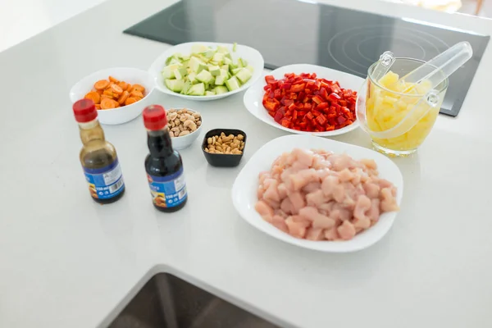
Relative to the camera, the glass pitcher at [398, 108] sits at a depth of 41.1 in.
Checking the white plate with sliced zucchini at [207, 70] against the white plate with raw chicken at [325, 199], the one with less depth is the white plate with raw chicken.
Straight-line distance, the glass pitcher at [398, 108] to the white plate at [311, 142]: 5.9 in.
